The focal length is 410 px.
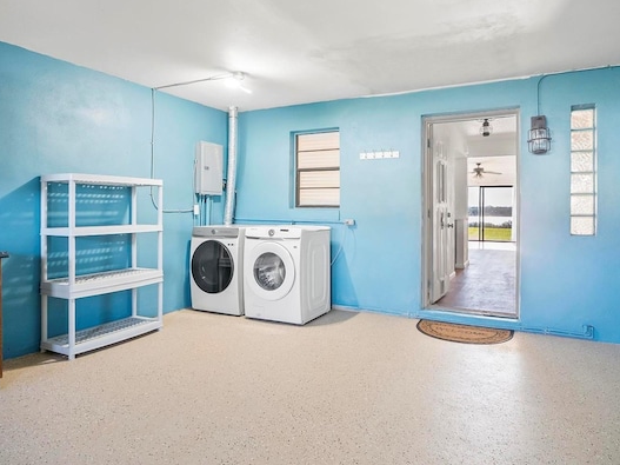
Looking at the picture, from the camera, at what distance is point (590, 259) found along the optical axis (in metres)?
3.51

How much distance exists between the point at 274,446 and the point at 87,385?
1429 mm

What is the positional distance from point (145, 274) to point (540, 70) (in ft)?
12.6

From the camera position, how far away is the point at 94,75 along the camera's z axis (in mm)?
3655

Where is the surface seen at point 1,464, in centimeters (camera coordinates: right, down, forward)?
(-134, 101, 185)

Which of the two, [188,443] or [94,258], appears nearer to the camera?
[188,443]

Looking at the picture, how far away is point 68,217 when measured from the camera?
10.8 feet

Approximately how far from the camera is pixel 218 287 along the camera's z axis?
14.6ft

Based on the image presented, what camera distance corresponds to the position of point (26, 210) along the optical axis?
3.20m

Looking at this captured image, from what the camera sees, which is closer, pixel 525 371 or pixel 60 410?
pixel 60 410

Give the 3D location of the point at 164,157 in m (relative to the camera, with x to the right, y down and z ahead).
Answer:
(-1.52, -0.79, 4.35)

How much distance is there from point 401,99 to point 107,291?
3.31 meters

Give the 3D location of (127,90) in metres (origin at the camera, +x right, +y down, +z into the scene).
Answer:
(-1.73, -1.35, 3.94)

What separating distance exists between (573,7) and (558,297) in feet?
7.76

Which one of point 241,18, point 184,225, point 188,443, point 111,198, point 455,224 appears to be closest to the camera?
point 188,443

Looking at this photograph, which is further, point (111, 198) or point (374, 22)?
point (111, 198)

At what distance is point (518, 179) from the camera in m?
3.75

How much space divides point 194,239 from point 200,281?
1.54ft

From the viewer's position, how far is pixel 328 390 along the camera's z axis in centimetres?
258

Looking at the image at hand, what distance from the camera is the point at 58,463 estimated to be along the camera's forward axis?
6.11 ft

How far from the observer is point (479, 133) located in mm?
7100

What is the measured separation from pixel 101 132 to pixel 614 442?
4.22 m

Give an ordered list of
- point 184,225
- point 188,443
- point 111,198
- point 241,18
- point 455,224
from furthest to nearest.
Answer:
point 455,224, point 184,225, point 111,198, point 241,18, point 188,443
